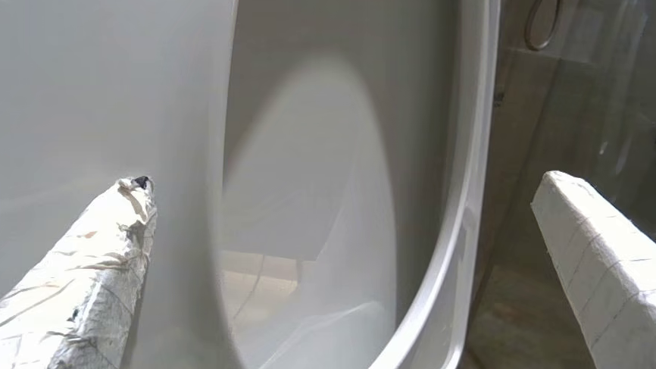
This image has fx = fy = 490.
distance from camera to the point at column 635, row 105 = 1.40 m.
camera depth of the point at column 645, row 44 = 1.38 m.
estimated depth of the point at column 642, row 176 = 1.40 m.
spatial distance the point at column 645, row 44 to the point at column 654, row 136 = 0.25 m.
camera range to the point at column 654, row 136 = 1.37 m.
